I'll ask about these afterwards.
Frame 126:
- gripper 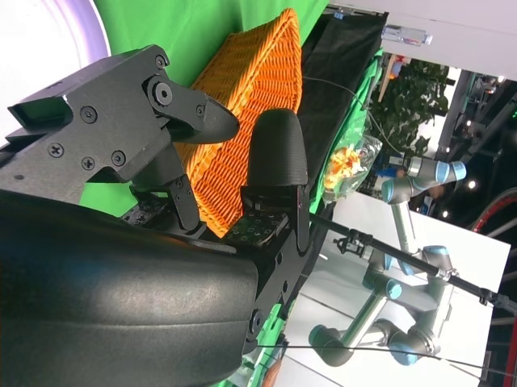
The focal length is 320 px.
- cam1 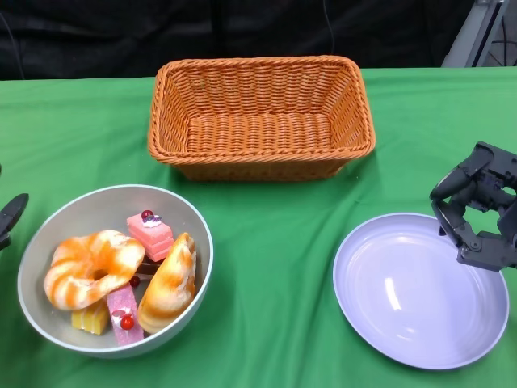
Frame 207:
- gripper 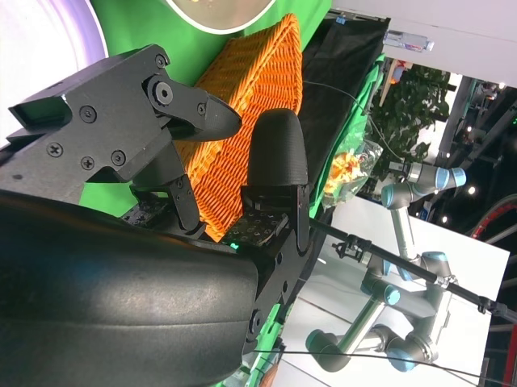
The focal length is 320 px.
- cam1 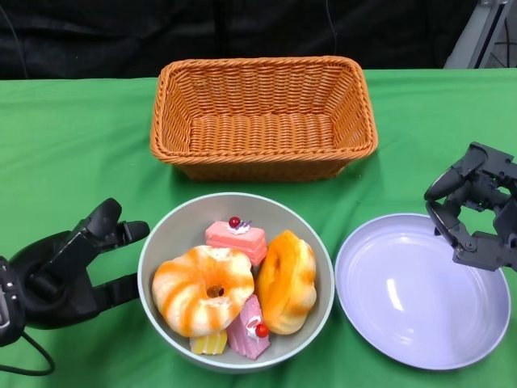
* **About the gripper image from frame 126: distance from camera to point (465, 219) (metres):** 4.79
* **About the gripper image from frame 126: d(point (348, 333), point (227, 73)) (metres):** 1.26
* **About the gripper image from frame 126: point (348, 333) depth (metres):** 1.32
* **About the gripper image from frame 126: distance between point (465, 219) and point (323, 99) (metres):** 4.82
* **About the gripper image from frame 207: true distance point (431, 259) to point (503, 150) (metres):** 4.09
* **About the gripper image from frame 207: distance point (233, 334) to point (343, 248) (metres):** 1.43
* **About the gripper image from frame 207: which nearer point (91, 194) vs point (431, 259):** point (91, 194)
